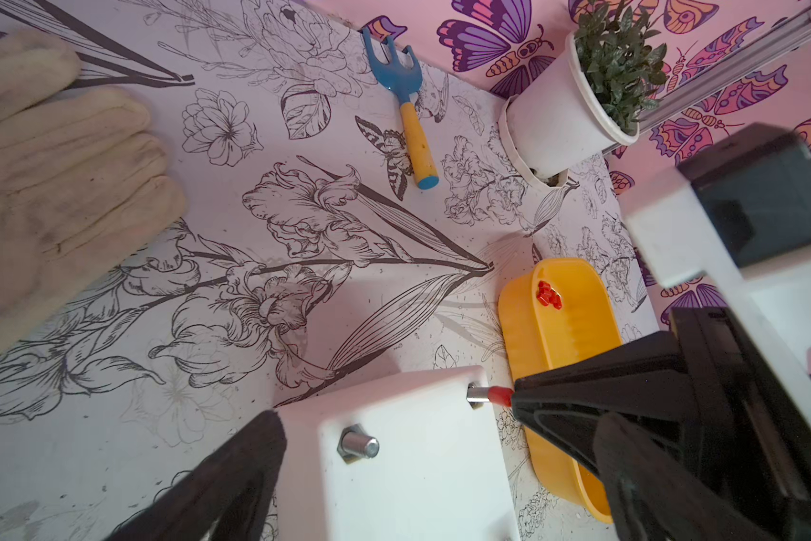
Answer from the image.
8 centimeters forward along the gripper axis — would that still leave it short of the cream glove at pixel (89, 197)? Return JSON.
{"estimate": true}
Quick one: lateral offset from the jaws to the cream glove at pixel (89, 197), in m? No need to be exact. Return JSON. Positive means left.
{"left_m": 0.21}
